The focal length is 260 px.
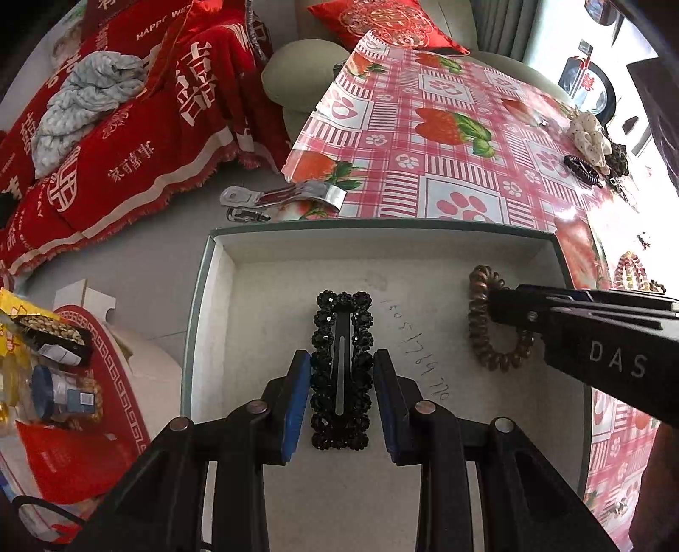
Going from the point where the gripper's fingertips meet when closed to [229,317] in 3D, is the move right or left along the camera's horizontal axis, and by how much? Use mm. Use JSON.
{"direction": "left", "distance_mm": 64}

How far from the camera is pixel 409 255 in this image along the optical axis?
0.146m

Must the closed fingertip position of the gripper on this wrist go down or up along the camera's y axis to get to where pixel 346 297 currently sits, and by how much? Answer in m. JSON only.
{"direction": "up", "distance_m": 0.031}

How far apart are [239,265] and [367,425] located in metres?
0.116

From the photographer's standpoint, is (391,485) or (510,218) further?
(510,218)

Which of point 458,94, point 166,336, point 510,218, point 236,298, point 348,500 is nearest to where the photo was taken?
point 348,500

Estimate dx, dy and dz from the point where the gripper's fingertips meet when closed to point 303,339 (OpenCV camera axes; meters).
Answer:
(-0.021, -0.009, 0.008)

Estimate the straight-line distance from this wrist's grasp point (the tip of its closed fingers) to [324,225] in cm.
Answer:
6.9

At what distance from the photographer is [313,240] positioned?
0.454ft

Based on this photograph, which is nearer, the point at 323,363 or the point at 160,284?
the point at 323,363

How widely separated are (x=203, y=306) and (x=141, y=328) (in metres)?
0.881

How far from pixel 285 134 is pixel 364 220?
73.4 centimetres

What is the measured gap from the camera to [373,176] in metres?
0.190

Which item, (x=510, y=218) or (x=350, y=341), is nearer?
(x=350, y=341)

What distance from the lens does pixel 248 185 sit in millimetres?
870

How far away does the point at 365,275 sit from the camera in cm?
14.8

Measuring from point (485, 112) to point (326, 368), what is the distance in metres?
0.339

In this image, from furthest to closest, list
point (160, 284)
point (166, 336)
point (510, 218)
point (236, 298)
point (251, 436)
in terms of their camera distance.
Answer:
point (160, 284), point (166, 336), point (510, 218), point (236, 298), point (251, 436)

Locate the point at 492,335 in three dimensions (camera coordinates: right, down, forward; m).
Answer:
(0.086, 0.026, 0.131)

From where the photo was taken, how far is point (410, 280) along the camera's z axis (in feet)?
0.479

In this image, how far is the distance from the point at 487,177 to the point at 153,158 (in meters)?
0.925

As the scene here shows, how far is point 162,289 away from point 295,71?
78.2 cm

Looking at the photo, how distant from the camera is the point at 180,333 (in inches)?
27.67

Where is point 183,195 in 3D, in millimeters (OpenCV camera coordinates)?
(-650, -388, 881)

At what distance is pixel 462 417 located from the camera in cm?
11.8

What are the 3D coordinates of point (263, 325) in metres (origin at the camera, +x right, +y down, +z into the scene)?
(-0.044, 0.020, 0.141)

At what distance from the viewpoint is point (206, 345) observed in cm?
11.3
